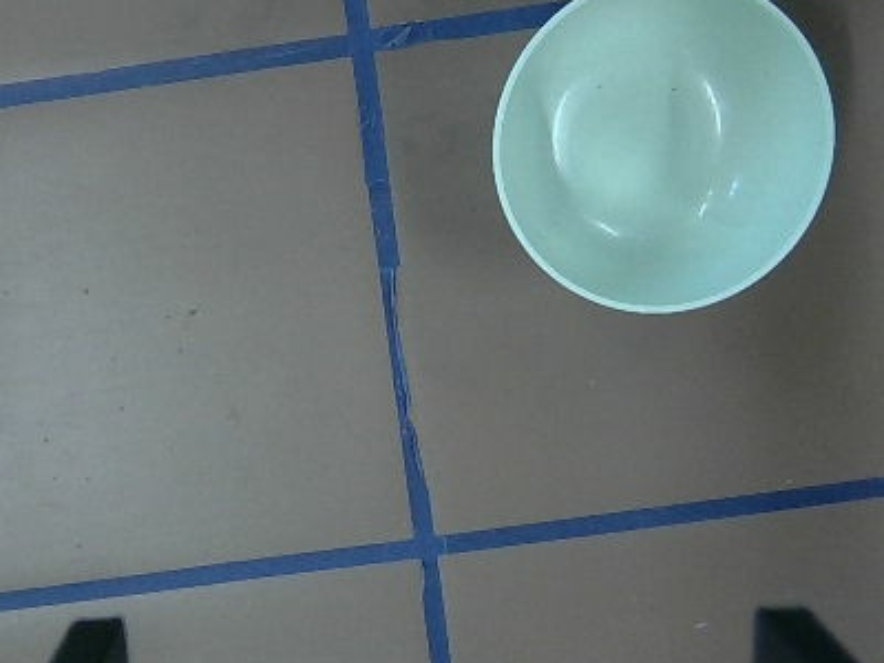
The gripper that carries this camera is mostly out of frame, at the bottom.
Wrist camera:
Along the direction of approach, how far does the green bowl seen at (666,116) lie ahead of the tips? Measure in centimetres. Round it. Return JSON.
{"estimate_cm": 31}

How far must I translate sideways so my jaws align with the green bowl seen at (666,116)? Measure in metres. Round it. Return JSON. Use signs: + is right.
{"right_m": 0.12}

